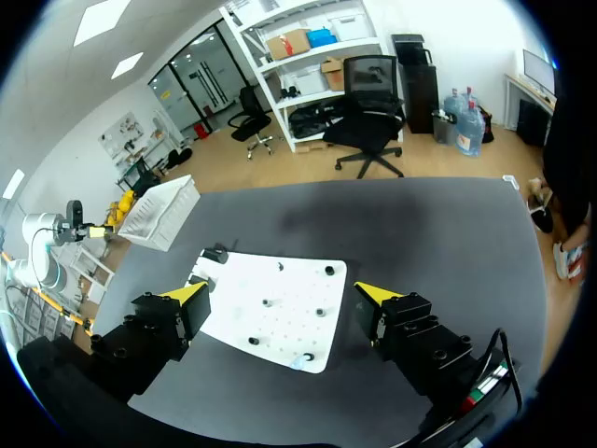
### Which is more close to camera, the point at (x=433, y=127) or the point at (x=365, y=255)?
the point at (x=365, y=255)

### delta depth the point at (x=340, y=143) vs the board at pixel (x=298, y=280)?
940 mm

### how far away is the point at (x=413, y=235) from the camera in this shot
252 mm

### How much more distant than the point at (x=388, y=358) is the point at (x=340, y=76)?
1169 mm

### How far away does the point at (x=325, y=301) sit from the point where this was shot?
240 mm

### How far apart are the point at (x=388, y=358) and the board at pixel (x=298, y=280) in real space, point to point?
219 mm

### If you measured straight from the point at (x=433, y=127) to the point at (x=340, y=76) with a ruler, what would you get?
1058 mm

